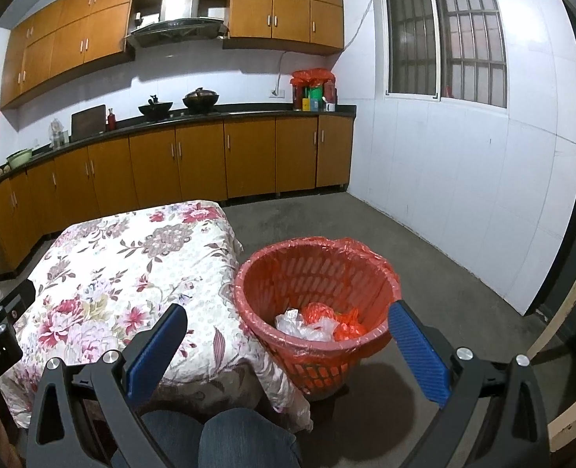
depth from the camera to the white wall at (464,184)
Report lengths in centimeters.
approximately 113.5 cm
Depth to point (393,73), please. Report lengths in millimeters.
approximately 1578 mm
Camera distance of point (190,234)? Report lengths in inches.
approximately 21.1 in
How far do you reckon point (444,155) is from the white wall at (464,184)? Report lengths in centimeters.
approximately 23.6 cm
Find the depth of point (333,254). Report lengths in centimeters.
approximately 50.6 cm
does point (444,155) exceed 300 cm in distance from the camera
no
